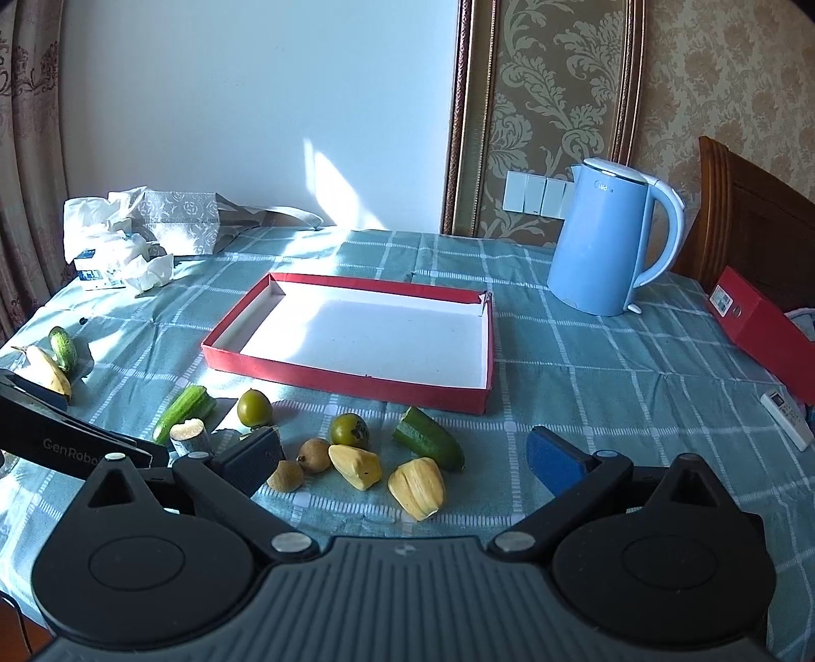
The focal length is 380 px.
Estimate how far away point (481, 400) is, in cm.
35.9
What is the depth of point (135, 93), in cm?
70.0
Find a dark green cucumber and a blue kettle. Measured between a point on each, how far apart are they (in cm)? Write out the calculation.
Dark green cucumber: pixel (417, 431), depth ≈ 32.2 cm
Blue kettle: pixel (595, 274), depth ≈ 53.0 cm
Difference in the image plane ≈ 33.5 cm
Depth difference = 53.0 − 32.2 = 20.8 cm
Straight-line distance = √(difference in the image plane² + depth difference²) = √(33.5² + 20.8²) = 39.4 cm
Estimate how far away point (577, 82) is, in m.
0.604
